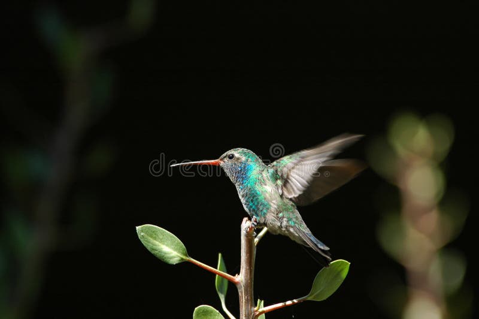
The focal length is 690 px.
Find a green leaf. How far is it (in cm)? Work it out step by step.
Position in the image: (162, 244)
Edge pixels: (137, 226), (187, 259)
Apparent size = √((187 − 137)² + (259 − 226)²) = 60 px
Actual size ≈ 1.9 cm
Depth = focal length × actual size / apparent size = 690 × 1.9 / 60 = 21.9 cm
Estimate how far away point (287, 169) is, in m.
0.305
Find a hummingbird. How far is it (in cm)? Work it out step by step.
Position in the image: (288, 184)
Edge pixels: (173, 165), (363, 168)
Apparent size = √((363 − 173)² + (168 − 165)²) = 190 px
Actual size ≈ 8.2 cm
Depth = focal length × actual size / apparent size = 690 × 8.2 / 190 = 29.8 cm
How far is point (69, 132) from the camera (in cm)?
34.1
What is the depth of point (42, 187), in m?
0.334
